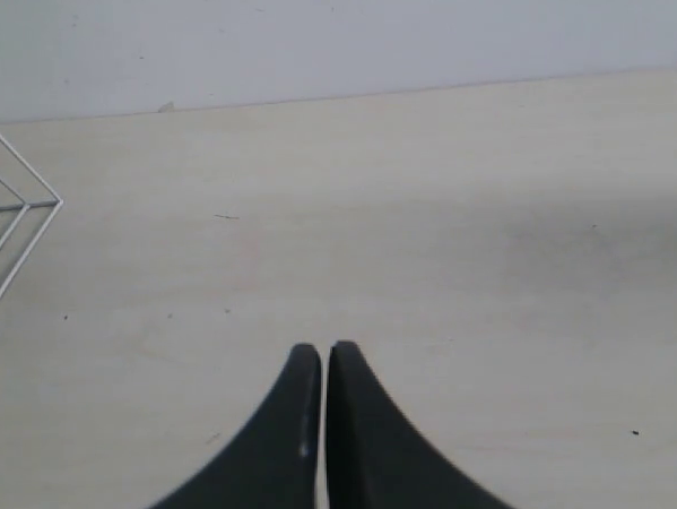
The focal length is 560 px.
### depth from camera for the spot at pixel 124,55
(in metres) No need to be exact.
0.62 m

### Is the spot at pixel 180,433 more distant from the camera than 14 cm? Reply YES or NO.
YES

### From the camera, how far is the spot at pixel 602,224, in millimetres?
419 mm

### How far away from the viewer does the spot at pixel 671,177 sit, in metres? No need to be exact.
0.46 m

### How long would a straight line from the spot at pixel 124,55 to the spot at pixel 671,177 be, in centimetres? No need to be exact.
56 cm

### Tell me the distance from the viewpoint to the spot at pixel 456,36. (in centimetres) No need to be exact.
61 cm

